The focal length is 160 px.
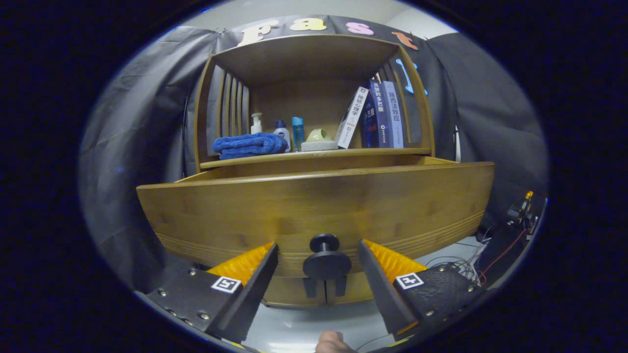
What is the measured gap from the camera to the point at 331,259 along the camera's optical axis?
118 mm

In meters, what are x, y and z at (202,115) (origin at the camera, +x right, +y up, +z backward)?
(-0.280, 0.190, -0.286)

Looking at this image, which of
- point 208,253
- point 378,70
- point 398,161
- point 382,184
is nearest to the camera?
point 382,184

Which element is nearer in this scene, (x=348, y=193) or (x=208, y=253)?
(x=348, y=193)

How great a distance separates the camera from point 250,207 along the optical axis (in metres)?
0.136

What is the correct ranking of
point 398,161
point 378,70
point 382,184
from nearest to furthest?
point 382,184 → point 398,161 → point 378,70

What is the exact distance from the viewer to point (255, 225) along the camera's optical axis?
141 mm

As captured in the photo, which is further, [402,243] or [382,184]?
[402,243]

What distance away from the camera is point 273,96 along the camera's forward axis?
1.916ft

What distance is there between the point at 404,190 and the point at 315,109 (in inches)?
23.48

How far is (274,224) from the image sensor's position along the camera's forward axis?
0.141 meters

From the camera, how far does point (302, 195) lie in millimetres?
133

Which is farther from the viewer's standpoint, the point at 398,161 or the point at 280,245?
the point at 398,161

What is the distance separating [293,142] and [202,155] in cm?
36.7

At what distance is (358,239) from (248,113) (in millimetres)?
659

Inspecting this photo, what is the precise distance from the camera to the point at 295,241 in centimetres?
14.7

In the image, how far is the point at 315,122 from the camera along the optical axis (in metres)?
0.617

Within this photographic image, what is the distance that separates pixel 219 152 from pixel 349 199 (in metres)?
0.360

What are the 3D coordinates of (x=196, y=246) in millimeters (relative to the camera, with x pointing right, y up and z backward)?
(-161, -98, -152)

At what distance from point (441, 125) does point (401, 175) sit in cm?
93.7

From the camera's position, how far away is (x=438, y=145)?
0.711 m

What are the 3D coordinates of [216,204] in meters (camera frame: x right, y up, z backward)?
(-0.098, -0.024, -0.135)

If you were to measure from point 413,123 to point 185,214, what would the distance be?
21.92 inches
